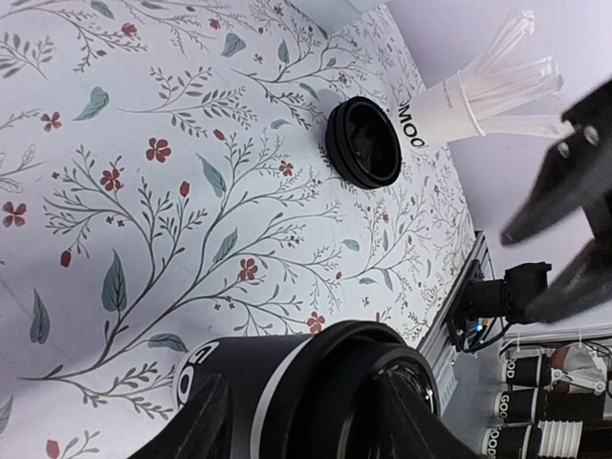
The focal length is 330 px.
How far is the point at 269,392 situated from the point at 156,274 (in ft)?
0.356

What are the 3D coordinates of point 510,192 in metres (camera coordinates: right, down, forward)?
(0.419, -0.065, 0.570)

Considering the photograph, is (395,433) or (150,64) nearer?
(395,433)

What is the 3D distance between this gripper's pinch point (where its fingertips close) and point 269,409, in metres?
0.014

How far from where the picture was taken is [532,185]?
1.756 ft

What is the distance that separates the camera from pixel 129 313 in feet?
0.501

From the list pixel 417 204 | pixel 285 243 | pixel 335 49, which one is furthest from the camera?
pixel 417 204

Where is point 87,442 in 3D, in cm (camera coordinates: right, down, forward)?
(-11.2, 11.2, 11.7)

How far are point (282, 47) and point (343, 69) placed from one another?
0.098 metres

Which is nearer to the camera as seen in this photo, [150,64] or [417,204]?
[150,64]

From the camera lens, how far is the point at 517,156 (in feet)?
1.726

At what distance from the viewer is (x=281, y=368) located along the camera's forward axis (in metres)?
0.097

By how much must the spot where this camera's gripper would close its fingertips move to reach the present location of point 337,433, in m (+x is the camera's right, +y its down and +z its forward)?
(0.009, 0.005, -0.018)

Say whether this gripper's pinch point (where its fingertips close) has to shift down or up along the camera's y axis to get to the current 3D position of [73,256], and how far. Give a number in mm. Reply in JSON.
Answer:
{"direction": "up", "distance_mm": 36}

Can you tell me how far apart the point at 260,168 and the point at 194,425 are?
0.194 m

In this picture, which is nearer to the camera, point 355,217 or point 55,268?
point 55,268

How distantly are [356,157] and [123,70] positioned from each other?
0.192 metres

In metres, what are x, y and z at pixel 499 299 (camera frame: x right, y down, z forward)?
(0.303, 0.116, 0.433)

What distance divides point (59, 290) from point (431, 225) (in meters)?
0.434

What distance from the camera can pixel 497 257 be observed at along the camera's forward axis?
0.665 meters

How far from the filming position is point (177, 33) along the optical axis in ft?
0.660

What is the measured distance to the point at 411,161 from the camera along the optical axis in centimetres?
42.9

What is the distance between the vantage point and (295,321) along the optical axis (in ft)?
0.762

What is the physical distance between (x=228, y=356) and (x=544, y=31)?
2.268 ft

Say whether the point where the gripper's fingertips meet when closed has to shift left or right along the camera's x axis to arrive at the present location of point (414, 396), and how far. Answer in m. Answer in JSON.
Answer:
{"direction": "right", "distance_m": 0.029}

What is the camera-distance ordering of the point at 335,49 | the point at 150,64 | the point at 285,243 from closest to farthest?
the point at 150,64 < the point at 285,243 < the point at 335,49

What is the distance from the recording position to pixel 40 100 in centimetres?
13.1
